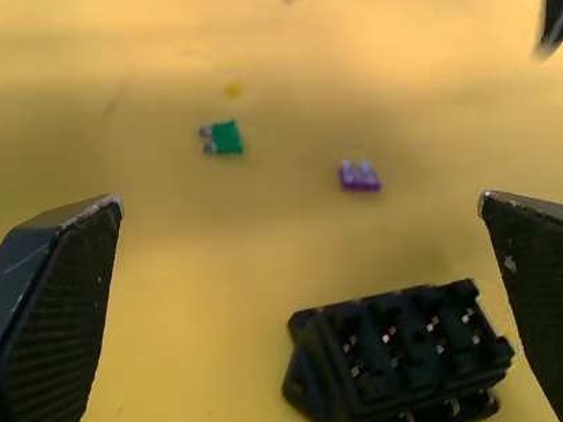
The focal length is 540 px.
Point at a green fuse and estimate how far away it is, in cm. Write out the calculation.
Location: (223, 135)
Edges: (206, 142), (239, 136)
Span in pixels = √((239 − 206)² + (142 − 136)²) = 34 px
Real span ≈ 1.6 cm
Distance = focal length × real span / span in pixels = 540 × 1.6 / 34 = 25.4 cm
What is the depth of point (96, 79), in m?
0.259
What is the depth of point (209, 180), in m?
0.233
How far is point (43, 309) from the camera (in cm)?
6.6
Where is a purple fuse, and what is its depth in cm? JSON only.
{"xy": [357, 176], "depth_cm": 24.9}
